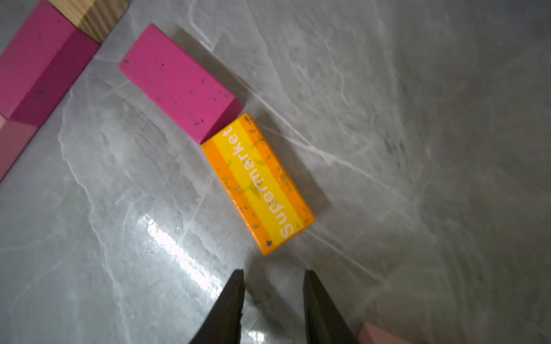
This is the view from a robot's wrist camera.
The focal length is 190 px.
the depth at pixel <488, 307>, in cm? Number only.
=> 8.9
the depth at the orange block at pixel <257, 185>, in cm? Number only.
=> 9.0
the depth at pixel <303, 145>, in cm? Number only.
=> 10.3
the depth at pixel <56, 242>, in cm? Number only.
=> 11.4
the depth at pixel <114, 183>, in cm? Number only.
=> 11.2
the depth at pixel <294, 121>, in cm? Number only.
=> 10.4
